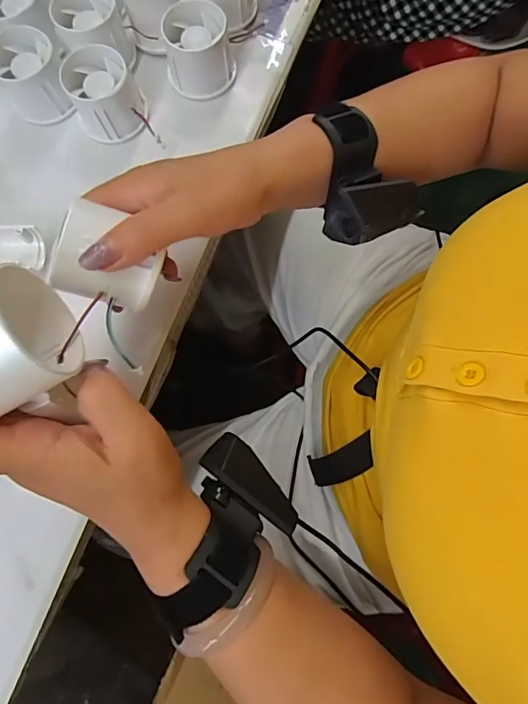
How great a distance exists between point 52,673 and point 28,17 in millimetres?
816

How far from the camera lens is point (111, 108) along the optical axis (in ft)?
0.996

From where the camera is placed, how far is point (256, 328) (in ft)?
3.209

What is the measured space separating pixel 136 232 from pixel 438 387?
16.8 cm

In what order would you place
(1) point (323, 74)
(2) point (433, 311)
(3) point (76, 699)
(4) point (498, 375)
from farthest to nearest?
(1) point (323, 74), (3) point (76, 699), (2) point (433, 311), (4) point (498, 375)

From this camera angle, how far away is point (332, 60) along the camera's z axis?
2.353 ft

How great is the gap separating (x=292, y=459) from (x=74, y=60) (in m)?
0.408

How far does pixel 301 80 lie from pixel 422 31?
0.740 feet

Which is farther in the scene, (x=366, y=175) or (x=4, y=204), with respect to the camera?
(x=4, y=204)

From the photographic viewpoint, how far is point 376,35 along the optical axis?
2.063 feet

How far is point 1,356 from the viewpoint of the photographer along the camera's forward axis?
174 mm

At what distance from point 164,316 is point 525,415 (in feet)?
0.759

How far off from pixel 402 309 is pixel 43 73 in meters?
0.352

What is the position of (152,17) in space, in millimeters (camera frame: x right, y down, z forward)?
(-91, -273, 311)

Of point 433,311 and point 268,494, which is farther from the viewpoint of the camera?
point 268,494

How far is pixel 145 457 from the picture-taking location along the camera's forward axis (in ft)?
0.704

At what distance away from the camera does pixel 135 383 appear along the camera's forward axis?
1.042 ft

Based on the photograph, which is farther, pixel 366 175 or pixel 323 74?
pixel 323 74

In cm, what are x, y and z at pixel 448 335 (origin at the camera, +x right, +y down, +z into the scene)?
(9.6, -1.3, 23.0)

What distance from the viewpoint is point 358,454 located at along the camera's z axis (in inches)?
14.45

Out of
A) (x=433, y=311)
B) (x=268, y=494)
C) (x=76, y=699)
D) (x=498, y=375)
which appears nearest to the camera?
(x=498, y=375)

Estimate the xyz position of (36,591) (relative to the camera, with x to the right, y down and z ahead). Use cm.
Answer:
(-15.2, 15.2, 31.0)

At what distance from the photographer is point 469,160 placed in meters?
0.319
